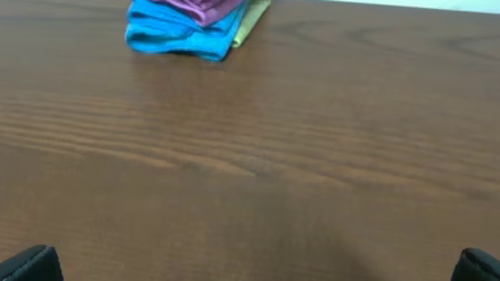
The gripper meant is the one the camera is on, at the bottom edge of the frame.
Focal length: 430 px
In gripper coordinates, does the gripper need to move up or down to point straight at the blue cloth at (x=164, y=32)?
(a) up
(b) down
b

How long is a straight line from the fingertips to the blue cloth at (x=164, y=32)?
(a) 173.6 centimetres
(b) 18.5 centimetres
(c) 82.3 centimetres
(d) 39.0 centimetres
d

